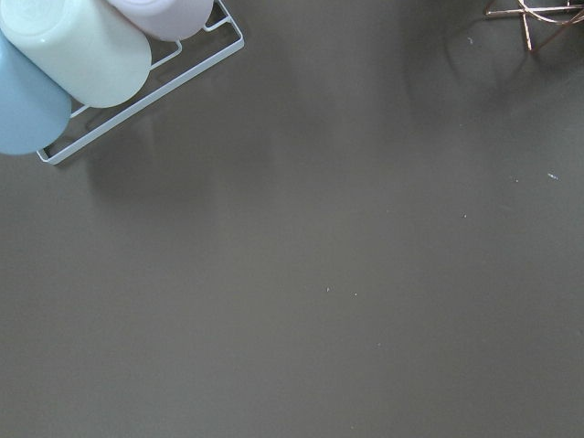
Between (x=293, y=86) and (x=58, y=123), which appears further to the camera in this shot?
(x=293, y=86)

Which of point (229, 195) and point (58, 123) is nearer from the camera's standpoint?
point (58, 123)

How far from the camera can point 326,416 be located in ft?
1.299

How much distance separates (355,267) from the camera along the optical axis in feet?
1.334

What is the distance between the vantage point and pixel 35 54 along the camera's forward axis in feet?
0.892

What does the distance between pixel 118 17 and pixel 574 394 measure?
1.648ft

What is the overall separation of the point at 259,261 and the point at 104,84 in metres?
0.199

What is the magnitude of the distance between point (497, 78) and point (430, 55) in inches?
2.73

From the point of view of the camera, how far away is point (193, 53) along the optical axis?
0.425 m

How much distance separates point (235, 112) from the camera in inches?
16.51

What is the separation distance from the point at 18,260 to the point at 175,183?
168 mm

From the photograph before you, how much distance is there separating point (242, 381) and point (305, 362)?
6.2 cm

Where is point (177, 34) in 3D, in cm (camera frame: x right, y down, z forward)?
(-8.8, -14.3, 32.9)

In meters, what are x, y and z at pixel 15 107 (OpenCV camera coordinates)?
(-0.189, -0.076, 0.289)

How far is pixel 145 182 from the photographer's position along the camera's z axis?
0.414 metres

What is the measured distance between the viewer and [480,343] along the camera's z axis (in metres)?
0.400

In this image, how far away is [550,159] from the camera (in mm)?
413

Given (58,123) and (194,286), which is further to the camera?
(194,286)

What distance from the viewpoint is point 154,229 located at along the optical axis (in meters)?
0.411

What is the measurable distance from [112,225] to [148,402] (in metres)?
0.171

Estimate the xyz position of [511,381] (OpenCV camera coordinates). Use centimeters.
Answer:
(20.6, 15.3, 39.8)
